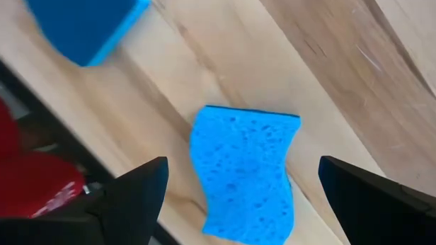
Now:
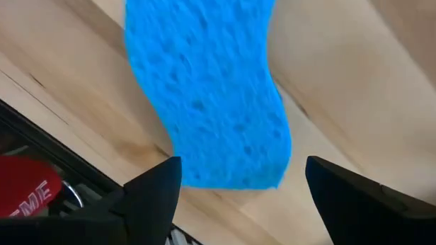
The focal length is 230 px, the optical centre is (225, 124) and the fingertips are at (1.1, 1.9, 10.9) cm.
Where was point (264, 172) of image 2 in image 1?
[271, 236]
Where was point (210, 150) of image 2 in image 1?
[234, 214]
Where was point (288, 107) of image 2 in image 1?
[295, 192]
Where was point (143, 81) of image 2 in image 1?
[196, 164]
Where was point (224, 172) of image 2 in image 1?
[241, 231]
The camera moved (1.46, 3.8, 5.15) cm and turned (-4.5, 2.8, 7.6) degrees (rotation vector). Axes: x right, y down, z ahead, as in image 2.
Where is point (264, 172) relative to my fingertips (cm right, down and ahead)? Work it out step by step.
In image 1: (271, 236)
Lens distortion: small
With the camera's turn undone = (271, 236) rotated by (4.5, -2.8, -7.6) degrees = (271, 208)
Disparity in y = 208 - 172 = 36 px
Pixels from centre = 208 - 124 = 84 px
Depth = (focal length × move down - pixels from centre × move ahead) / disparity = (230 × 3.8 - 84 × 5.15) / 36 = (874 - 432.6) / 36 = 441.4 / 36 = 12.3 cm
Right of the camera = (x - centre x) × depth / focal length = (264 - 225) × 12.3 / 230 = 2.1 cm
Down from the camera = (y - centre y) × depth / focal length = (172 - 124) × 12.3 / 230 = 2.6 cm
Offset = (right, down, depth) - fingertips = (2.1, 2.6, 12.3) - (1.1, 1.9, 10.9) = (1.0, 0.7, 1.4) cm
If I closed now, would that point be between the fingertips? maybe
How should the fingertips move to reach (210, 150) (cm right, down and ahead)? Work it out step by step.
In image 1: (234, 214)
Lens distortion: small
With the camera's turn undone = (234, 214) rotated by (4.5, -2.8, -7.6) degrees = (233, 192)
Disparity in y = 192 - 150 = 42 px
Pixels from centre = 192 - 124 = 68 px
Depth = (focal length × move down - pixels from centre × move ahead) / disparity = (230 × 3.8 - 68 × 5.15) / 42 = (874 - 350.2) / 42 = 523.8 / 42 = 12.5 cm
Right of the camera = (x - centre x) × depth / focal length = (210 - 225) × 12.5 / 230 = -0.8 cm
Down from the camera = (y - centre y) × depth / focal length = (150 - 124) × 12.5 / 230 = 1.4 cm
Offset = (right, down, depth) - fingertips = (-0.8, 1.4, 12.5) - (1.1, 1.9, 10.9) = (-1.9, -0.5, 1.6) cm
If I closed now, would that point be between the fingertips? no
